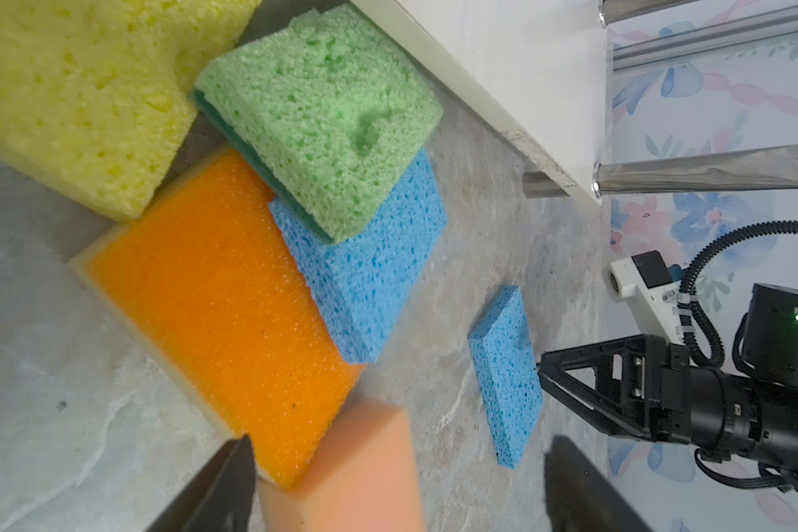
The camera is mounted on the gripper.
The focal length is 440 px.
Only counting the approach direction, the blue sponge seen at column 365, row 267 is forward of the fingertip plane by 10.0 cm.
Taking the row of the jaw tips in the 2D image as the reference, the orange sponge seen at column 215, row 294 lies above it.
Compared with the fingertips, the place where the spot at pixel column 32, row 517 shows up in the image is lower.
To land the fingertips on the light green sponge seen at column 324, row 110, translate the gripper 2.6 cm left, 4.4 cm up and 10.2 cm forward.
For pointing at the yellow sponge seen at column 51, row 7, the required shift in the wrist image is up.
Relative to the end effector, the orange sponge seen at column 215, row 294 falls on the left.
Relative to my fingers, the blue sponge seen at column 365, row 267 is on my left.
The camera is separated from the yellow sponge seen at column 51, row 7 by 12.3 cm.
